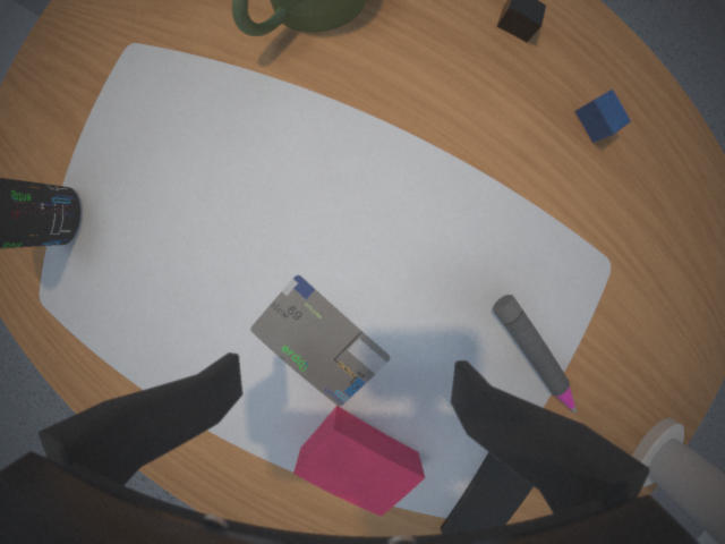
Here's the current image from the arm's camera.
- point (257,333) distance from viewpoint: 214 millimetres
- the marker at (534,348) distance from viewpoint: 199 millimetres
- the cube at (603,116) distance from viewpoint: 172 millimetres
- the phone at (487,498) distance from viewpoint: 223 millimetres
